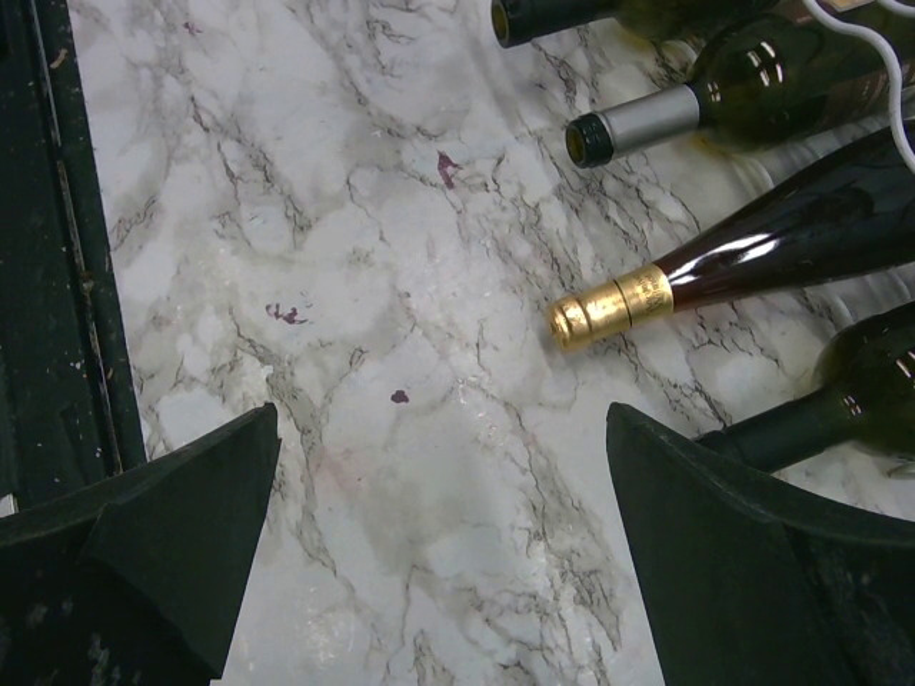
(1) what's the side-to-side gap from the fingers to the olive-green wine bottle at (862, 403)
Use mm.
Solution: Right: 193 mm
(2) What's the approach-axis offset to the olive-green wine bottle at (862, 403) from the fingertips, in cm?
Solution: 6.4 cm
